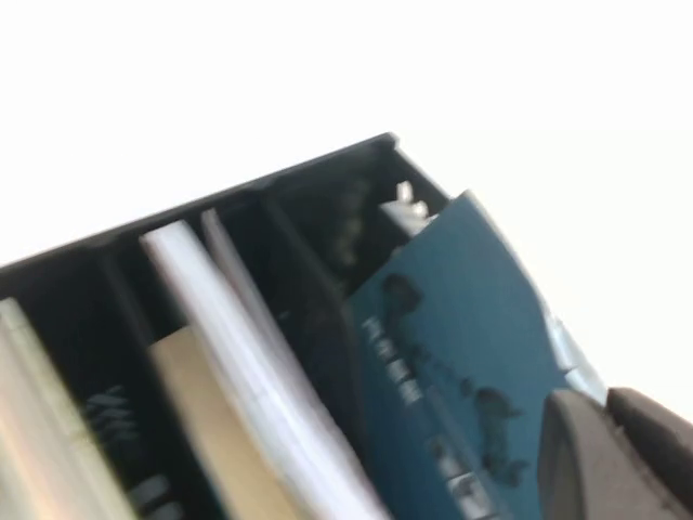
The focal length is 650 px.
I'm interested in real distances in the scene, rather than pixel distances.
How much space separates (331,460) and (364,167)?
0.549ft

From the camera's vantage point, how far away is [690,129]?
2.030 feet

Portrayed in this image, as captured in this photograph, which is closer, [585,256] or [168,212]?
[168,212]

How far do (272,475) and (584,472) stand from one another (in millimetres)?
206

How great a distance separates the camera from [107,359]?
0.35 meters

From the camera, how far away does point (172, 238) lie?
0.29m

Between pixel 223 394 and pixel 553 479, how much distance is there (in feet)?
0.65

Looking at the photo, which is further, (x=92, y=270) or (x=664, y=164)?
(x=664, y=164)

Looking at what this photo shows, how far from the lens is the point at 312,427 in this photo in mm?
246

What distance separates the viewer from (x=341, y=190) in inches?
14.01

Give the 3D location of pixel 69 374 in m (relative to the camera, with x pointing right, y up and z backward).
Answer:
(-0.142, -0.055, -0.343)

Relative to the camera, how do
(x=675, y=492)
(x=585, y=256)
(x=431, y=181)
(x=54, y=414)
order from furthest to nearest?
(x=585, y=256), (x=431, y=181), (x=54, y=414), (x=675, y=492)

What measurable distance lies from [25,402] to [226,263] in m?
0.10

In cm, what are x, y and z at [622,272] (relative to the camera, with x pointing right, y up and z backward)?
(24.2, -0.3, -57.1)

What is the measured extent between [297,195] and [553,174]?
29.3cm

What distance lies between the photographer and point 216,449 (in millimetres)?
273

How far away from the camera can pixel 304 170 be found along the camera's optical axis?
0.32 meters

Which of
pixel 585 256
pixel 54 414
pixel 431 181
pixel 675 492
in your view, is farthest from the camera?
pixel 585 256

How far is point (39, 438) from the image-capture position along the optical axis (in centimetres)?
23.3

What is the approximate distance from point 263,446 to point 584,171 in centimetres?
43.1

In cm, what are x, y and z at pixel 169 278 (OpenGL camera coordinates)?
(-7.4, -0.4, -28.2)

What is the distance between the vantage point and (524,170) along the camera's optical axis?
515 mm

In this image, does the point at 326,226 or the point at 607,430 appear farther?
the point at 326,226
